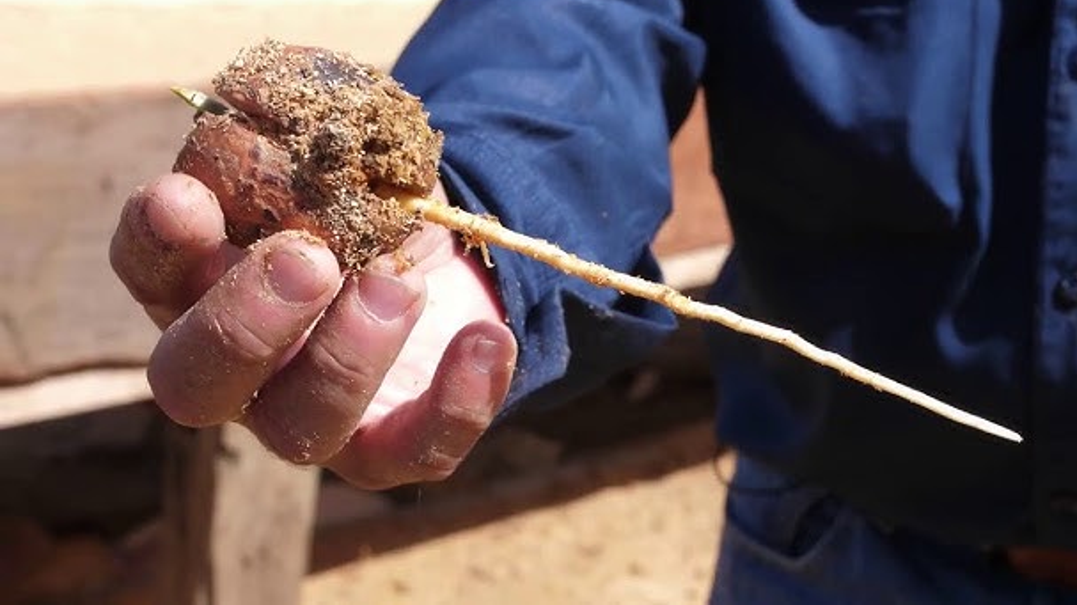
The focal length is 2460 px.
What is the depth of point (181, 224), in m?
0.477
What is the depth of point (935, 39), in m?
0.597
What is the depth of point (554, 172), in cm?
56.6
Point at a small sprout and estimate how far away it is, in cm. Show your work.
Position in the image: (387, 183)
Opposite edges: (174, 91), (1019, 439)
Apparent size = √((1019 − 174)² + (439 − 91)²) = 914 px
True size ≈ 19.0 cm
Depth = focal length × true size ÷ apparent size = 2460 × 19.0 ÷ 914 = 51.1 cm
